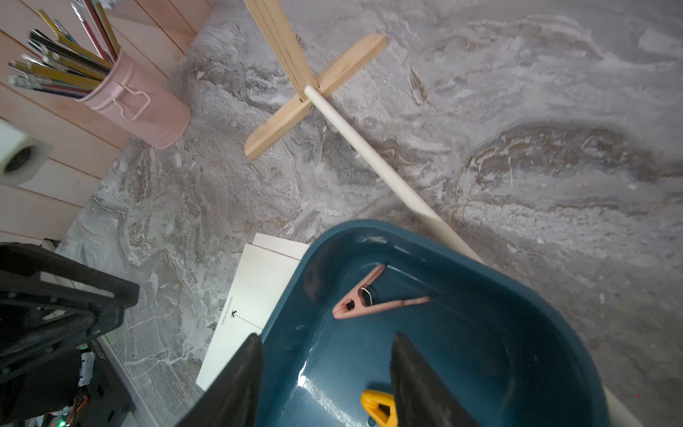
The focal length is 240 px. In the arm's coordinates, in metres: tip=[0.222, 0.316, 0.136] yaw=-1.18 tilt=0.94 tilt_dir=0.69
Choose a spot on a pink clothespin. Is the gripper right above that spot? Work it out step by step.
Pink clothespin: pixel (369, 299)
Where the gripper would land: (383, 335)
Gap right in the picture: about -0.011 m
Gap up in the picture: about 0.026 m
Picture right, in the arm's axes = (cos(yaw), sin(yaw)) = (cos(-1.18), sin(-1.18)) = (0.381, -0.925)
Picture up, in the arm's axes = (-sin(yaw), cos(yaw)) = (0.925, 0.381)
Move = gap right * picture right + gap up * picture up = -0.011 * (0.381, -0.925) + 0.026 * (0.925, 0.381) = (0.020, 0.020) m
Goal = tip + move = (0.222, 0.316) + (0.020, 0.020) = (0.242, 0.336) m
Distance to move = sqrt(0.020^2 + 0.020^2) = 0.028 m
Lined up (within 0.02 m)? 0.028 >= 0.02, so no
